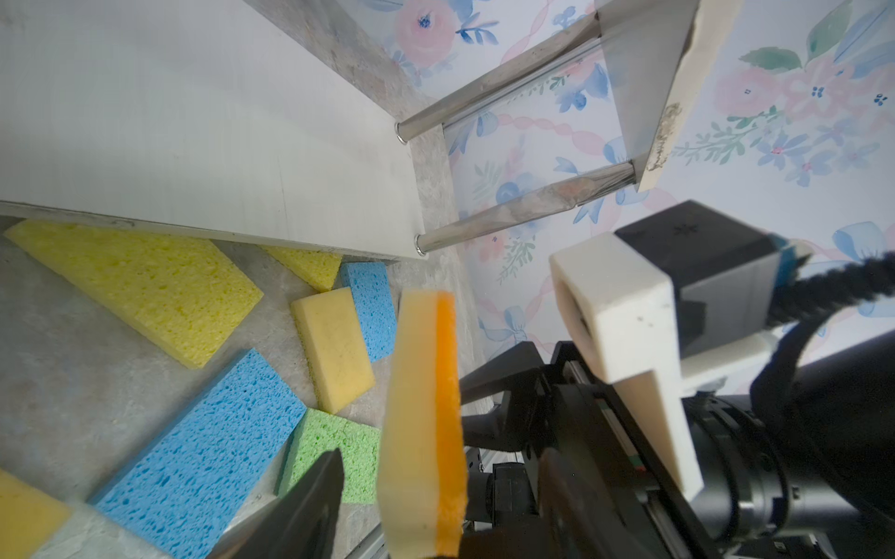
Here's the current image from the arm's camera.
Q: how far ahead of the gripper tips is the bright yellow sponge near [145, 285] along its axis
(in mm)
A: 126 millimetres
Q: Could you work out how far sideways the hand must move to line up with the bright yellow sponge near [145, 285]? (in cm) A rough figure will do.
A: 20 centimetres left
